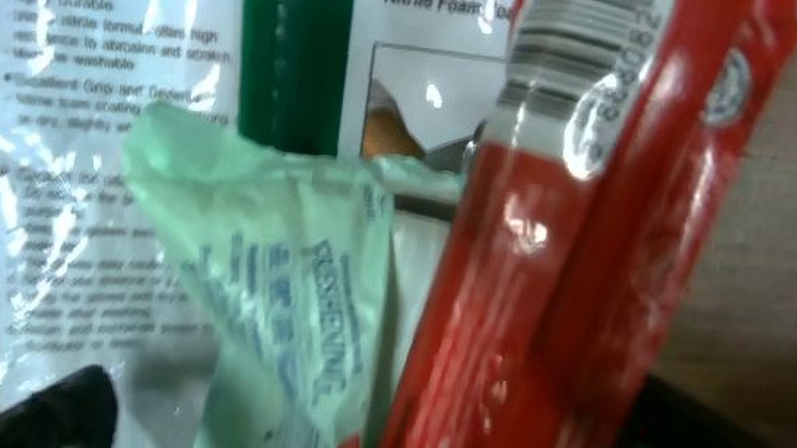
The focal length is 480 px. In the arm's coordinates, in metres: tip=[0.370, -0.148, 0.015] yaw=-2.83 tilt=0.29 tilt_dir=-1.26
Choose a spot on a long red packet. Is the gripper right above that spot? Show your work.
Long red packet: at (600, 101)
Going straight down, the gripper lands at: (354, 391)
Gap right in the picture ≈ 0.028 m
Gap up in the picture ≈ 0.054 m
Picture right, in the arm's axes = (cos(yaw), sin(yaw)) = (cos(-2.83), sin(-2.83)) = (-0.952, -0.307)
Picture up, in the arm's axes = (-sin(yaw), cos(yaw)) = (0.307, -0.952)
Move = gap right · picture right + gap up · picture up = 0.028 · (-0.952, -0.307) + 0.054 · (0.307, -0.952) = (-0.010, -0.060) m
New position = tip + move = (0.370, -0.148) + (-0.010, -0.060) = (0.360, -0.208) m
Distance to move = √((-0.010)² + (-0.060)²) = 0.061 m
Lined up (within 0.02 m)? 0.061 ≥ 0.02, so no
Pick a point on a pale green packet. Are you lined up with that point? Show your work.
Pale green packet: at (269, 218)
Going straight down, the gripper lands at: (354, 391)
Gap right in the picture ≈ -0.012 m
Gap up in the picture ≈ 0.038 m
Picture right, in the arm's axes = (cos(yaw), sin(yaw)) = (cos(-2.83), sin(-2.83)) = (-0.952, -0.307)
Picture up, in the arm's axes = (-sin(yaw), cos(yaw)) = (0.307, -0.952)
Move = gap right · picture right + gap up · picture up = -0.012 · (-0.952, -0.307) + 0.038 · (0.307, -0.952) = (0.023, -0.032) m
New position = tip + move = (0.370, -0.148) + (0.023, -0.032) = (0.393, -0.180) m
Distance to move = √(0.023² + (-0.032)²) = 0.039 m
Lined up (within 0.02 m)? 0.039 ≥ 0.02, so no
